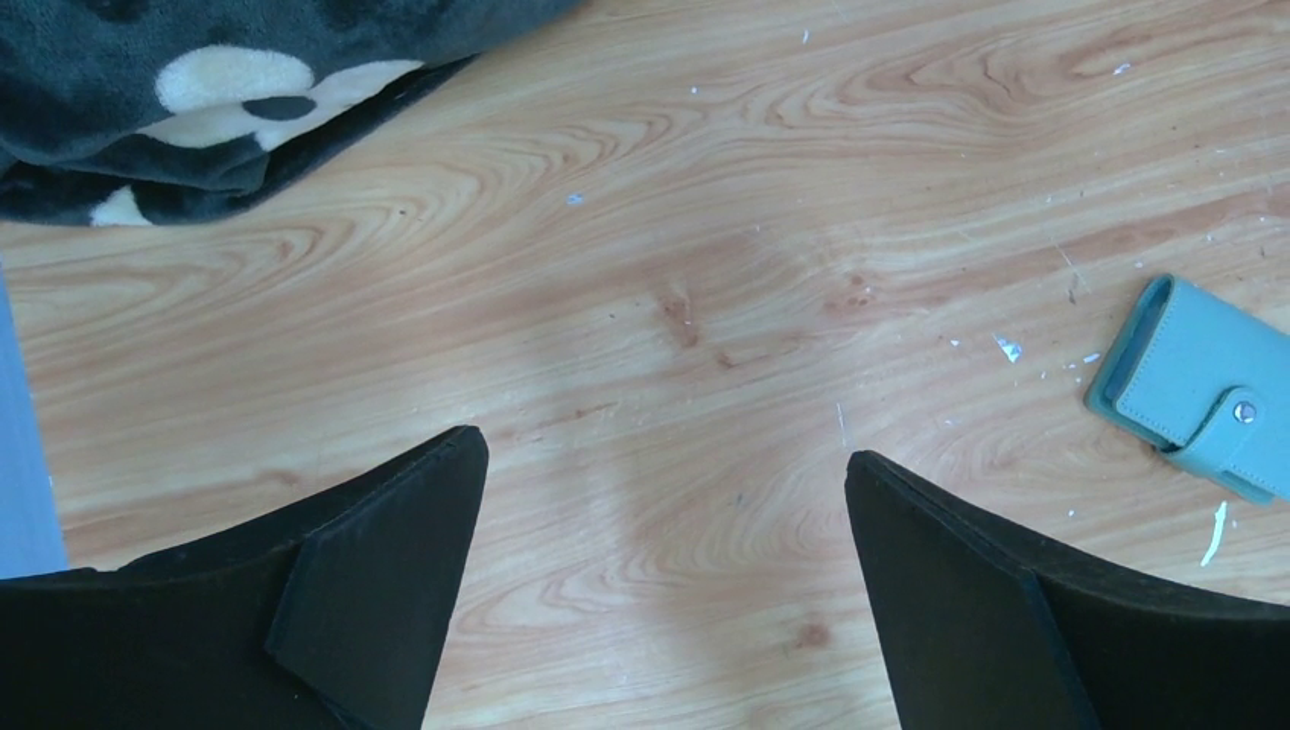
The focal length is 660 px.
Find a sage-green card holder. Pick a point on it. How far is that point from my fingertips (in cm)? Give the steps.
Where the fingertips would meet: pixel (653, 453), depth: about 14.9 cm
Sage-green card holder: pixel (1188, 388), depth: about 30.6 cm
Ahead = object depth - fingertip depth = 30.6 - 14.9 = 15.7 cm
Right of the fingertips: about 25.2 cm
Down from the fingertips: about -1.1 cm
Distance = sqrt(ahead^2 + right^2 + down^2) = sqrt(15.7^2 + 25.2^2 + (-1.1)^2) = 29.7 cm
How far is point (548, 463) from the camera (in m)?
0.323
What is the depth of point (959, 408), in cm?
32.7
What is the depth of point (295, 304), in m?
0.326
